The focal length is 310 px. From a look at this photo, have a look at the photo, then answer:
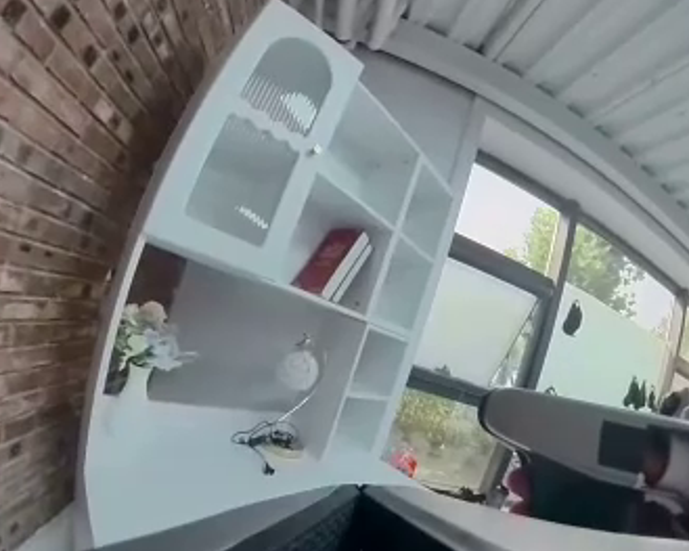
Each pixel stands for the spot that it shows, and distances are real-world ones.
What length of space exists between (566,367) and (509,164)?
150.3cm

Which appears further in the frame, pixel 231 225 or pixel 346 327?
pixel 346 327

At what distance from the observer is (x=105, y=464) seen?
55.0cm

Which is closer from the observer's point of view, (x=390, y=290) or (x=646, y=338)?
(x=390, y=290)

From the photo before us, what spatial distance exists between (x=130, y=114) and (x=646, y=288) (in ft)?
11.411

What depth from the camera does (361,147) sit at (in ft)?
3.991

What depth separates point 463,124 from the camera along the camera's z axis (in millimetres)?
1662

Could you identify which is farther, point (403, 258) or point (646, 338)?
point (646, 338)

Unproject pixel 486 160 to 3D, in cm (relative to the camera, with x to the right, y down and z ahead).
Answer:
(95.0, -80.8, 201.1)

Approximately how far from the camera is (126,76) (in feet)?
2.083

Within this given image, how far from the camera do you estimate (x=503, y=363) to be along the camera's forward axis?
1903 mm

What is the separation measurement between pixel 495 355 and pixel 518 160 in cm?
132.2

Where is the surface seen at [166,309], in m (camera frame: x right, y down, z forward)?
(-0.783, 0.130, 1.299)

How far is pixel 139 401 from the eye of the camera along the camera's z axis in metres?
0.719

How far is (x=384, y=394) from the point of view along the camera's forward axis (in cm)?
116.4

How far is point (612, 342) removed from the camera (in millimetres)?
1978

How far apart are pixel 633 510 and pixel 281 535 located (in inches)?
7.36

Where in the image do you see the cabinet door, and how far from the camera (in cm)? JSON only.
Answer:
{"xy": [267, 149], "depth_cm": 72.7}
